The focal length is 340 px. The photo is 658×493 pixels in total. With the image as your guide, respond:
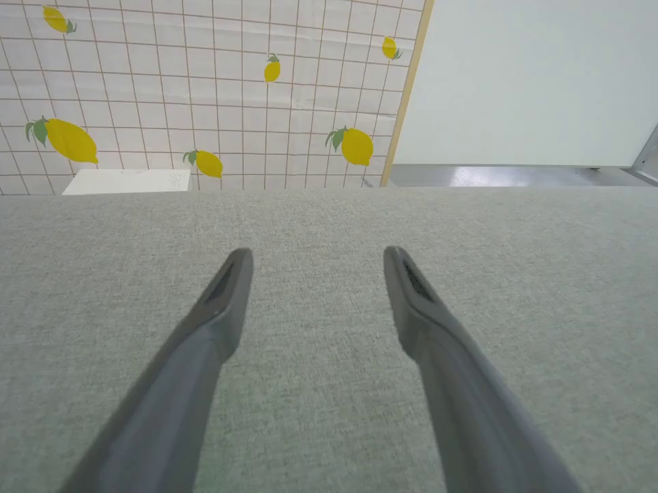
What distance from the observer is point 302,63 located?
64.5 cm

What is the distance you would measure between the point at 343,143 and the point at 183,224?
617 millimetres

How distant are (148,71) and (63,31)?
0.141 m

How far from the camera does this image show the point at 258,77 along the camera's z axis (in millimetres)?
641

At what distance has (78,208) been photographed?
0.708 feet

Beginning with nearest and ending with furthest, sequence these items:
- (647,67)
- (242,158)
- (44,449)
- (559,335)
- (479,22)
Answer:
(44,449)
(559,335)
(242,158)
(479,22)
(647,67)

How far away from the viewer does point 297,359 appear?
0.138 meters

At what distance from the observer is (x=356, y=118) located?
74.5 cm

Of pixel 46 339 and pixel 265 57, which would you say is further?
pixel 265 57

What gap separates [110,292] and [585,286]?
260 mm

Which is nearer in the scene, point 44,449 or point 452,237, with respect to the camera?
point 44,449

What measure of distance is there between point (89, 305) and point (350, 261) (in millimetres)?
133

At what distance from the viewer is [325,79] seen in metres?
0.675

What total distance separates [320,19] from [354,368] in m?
0.665

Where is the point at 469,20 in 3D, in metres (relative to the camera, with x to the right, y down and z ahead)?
(0.353, -0.571, 0.845)

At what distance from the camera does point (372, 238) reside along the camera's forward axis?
0.219m

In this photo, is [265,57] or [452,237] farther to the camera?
[265,57]

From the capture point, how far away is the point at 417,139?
1020mm

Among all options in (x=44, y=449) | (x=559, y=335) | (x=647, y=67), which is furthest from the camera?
(x=647, y=67)

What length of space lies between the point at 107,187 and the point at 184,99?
0.226 m

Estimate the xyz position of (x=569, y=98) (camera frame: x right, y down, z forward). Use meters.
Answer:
(0.758, -0.467, 1.080)

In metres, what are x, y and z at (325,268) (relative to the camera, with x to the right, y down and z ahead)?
(-0.002, 0.012, 0.189)

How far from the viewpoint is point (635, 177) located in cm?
139.3
